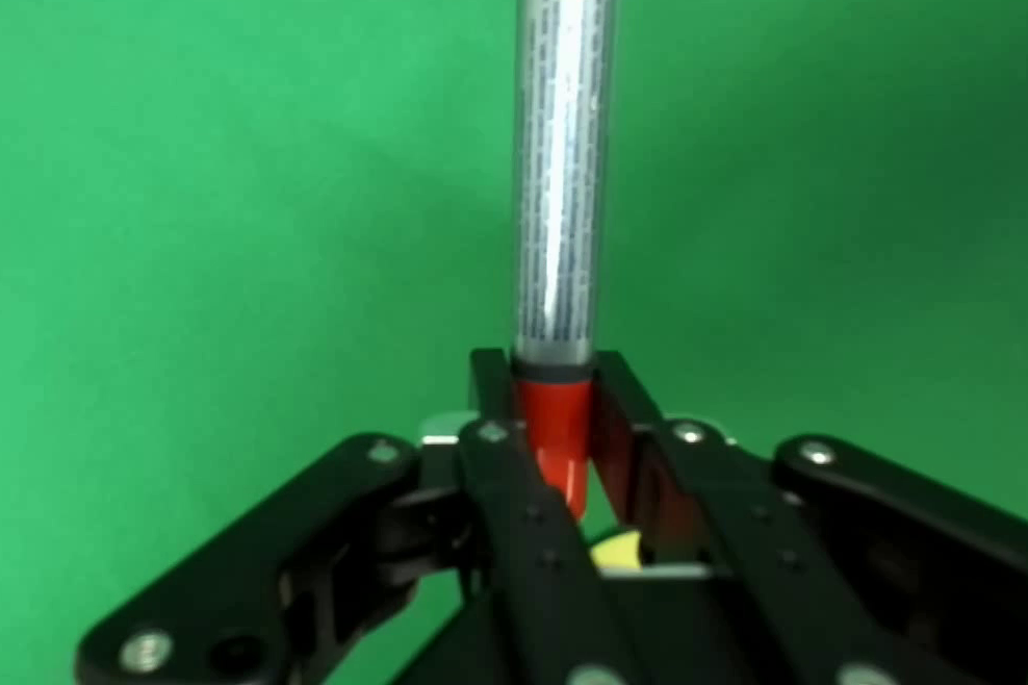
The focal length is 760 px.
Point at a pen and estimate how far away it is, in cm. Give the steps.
Position in the image: (562, 165)
Opposite edges: (518, 225), (596, 228)
Span in the image = √((596 − 518)² + (228 − 225)²) = 78 px
Actual span ≈ 1.5 cm
Depth = focal length × actual span ÷ span in the image = 760 × 1.5 ÷ 78 = 14.6 cm
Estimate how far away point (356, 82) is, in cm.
26.1
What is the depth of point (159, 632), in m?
0.08
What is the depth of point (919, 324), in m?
0.27
